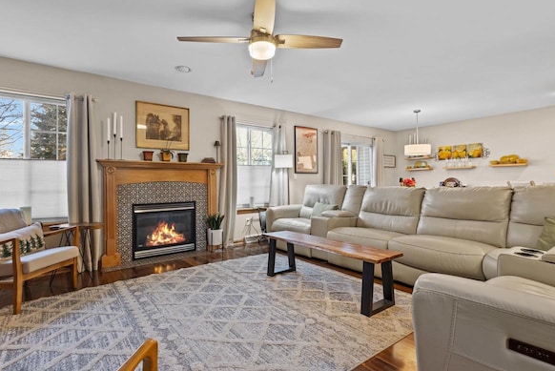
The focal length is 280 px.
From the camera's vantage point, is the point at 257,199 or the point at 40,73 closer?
the point at 40,73

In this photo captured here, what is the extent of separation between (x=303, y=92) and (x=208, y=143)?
1766 mm

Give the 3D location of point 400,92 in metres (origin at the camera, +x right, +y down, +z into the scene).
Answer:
(1.97, -1.50, 4.60)

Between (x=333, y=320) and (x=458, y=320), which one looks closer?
(x=458, y=320)

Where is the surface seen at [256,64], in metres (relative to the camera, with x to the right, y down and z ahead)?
(-0.19, -1.14, 2.67)

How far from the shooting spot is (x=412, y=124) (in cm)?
715

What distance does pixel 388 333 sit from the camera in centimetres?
206

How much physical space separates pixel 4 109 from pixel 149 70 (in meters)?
1.68

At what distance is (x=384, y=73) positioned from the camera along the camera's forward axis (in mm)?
3826

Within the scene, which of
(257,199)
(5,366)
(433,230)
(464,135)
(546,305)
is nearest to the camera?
(546,305)

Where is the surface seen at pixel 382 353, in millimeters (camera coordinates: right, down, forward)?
(672, 1072, 1825)

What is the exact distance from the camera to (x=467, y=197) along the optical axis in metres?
3.22

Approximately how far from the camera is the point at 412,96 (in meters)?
4.86

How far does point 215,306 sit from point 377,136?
6.41 m

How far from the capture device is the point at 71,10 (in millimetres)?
2332

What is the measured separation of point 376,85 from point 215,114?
2.60m

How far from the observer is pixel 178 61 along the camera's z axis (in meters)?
3.36

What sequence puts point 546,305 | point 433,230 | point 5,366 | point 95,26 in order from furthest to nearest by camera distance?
1. point 433,230
2. point 95,26
3. point 5,366
4. point 546,305

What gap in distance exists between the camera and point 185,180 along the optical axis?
14.4ft

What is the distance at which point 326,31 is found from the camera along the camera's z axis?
2.75 m

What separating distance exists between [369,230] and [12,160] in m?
4.40

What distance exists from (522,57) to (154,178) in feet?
16.0

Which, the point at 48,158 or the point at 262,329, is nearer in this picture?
the point at 262,329
